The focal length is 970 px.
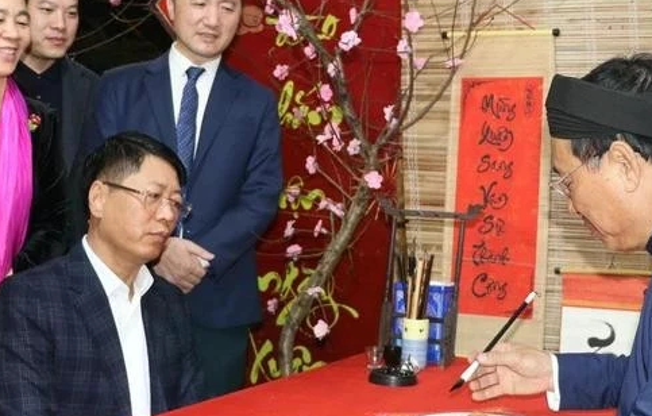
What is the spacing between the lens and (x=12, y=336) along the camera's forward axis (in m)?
1.99

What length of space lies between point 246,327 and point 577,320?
3.38ft

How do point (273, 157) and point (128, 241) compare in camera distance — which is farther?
point (273, 157)

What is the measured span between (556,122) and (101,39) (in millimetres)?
4096

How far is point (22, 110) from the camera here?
2.89 metres

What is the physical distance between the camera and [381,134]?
10.8 ft

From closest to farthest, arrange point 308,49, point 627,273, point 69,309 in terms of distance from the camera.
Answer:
point 69,309, point 627,273, point 308,49

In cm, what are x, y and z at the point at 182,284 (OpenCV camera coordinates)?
(-41, 22, 280)

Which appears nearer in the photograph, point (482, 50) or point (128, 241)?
point (128, 241)

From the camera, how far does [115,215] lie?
85.2 inches

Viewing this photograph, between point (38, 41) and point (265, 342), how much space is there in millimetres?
1474

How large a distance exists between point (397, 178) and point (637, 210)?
5.95 ft

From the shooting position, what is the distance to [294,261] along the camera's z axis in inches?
152

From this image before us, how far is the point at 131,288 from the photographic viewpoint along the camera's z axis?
2237 millimetres

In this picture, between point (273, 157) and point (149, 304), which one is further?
point (273, 157)

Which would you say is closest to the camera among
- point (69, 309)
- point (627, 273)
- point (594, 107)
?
point (594, 107)

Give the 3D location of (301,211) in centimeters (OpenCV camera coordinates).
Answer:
(-10, 1, 386)

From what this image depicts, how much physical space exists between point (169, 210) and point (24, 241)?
87 cm

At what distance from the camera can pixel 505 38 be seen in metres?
3.07

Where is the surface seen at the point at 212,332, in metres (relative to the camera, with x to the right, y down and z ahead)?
(-0.35, 0.39, 3.01)

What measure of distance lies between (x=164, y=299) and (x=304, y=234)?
1.58m

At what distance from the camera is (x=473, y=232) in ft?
10.2

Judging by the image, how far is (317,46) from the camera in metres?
3.12
